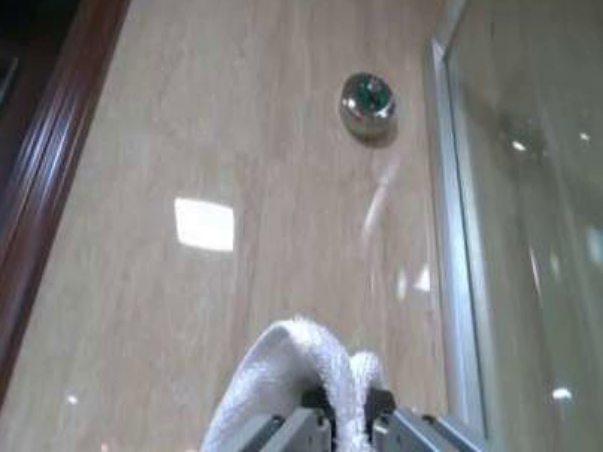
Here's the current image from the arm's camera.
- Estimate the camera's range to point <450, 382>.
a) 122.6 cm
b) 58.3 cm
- b) 58.3 cm
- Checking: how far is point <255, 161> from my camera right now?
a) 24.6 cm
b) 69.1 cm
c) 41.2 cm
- b) 69.1 cm
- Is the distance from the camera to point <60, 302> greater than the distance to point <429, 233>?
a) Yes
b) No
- b) No
